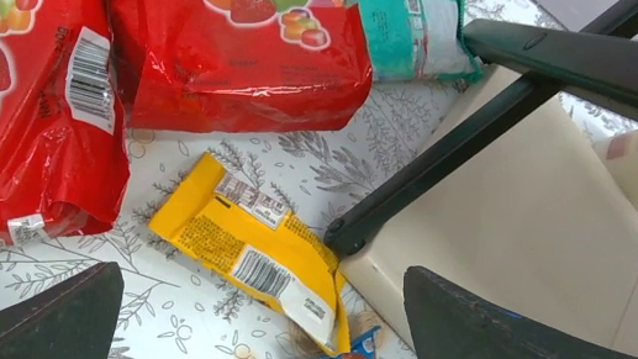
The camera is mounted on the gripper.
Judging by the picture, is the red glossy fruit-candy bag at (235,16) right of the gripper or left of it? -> left
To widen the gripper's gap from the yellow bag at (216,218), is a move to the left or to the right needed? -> right
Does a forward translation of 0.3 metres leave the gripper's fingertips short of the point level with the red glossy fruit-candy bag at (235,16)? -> no
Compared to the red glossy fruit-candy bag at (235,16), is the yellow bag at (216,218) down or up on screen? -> down
